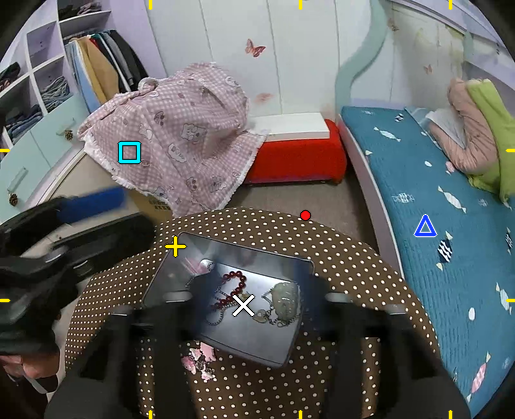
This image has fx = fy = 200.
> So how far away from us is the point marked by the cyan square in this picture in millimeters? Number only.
664
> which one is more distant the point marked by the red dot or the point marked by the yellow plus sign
point marked by the red dot
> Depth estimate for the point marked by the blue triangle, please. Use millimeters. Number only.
494
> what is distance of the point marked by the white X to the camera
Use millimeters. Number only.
205
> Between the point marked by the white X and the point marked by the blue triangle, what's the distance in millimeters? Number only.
659
